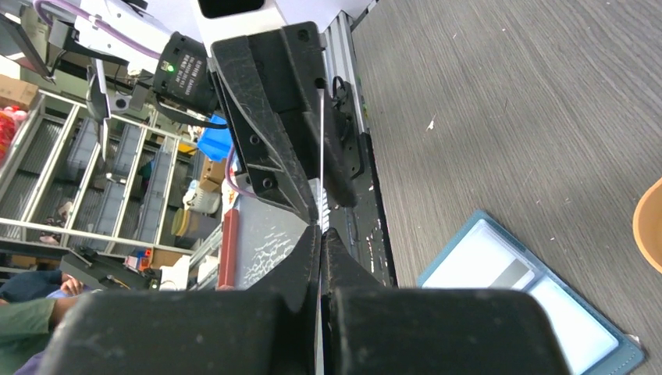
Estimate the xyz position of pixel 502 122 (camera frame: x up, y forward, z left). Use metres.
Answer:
(0.071, 0.343, -0.179)

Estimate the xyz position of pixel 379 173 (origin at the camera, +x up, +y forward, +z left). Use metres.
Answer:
(0.025, 0.478, -0.073)

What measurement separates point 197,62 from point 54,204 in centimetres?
399.8

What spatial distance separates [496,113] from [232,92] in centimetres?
28.3

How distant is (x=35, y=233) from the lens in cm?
312.2

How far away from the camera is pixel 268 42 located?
20.9cm

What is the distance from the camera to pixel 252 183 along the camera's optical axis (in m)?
0.223

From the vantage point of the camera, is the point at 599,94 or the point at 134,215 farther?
the point at 134,215

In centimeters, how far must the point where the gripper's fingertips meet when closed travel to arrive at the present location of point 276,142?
5.9

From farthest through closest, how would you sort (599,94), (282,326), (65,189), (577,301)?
1. (65,189)
2. (599,94)
3. (577,301)
4. (282,326)

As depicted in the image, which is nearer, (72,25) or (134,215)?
(72,25)

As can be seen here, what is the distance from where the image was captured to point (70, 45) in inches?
14.69

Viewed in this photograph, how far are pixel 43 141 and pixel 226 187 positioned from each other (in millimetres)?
3820

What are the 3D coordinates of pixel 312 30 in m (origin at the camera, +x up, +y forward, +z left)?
(0.099, 0.207, 0.009)

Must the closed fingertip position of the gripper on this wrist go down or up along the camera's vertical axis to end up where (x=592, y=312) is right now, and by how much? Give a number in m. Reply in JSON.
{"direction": "down", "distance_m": 0.068}

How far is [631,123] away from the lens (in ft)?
0.838

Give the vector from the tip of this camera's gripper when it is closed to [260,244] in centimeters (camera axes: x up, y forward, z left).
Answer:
(-9.4, 57.4, 13.9)

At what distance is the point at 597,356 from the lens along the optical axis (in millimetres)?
225

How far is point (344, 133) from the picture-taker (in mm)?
555

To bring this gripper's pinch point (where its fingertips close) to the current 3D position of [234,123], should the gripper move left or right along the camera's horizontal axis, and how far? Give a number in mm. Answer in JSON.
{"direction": "left", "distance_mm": 55}

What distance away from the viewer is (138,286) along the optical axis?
983 mm

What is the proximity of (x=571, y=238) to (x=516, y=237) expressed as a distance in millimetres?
43

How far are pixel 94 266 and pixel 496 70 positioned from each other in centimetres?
109.6

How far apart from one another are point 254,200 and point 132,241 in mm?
3119

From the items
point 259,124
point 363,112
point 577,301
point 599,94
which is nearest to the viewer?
point 259,124

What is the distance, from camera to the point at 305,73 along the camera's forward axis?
0.203m

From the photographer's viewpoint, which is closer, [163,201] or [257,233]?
[257,233]
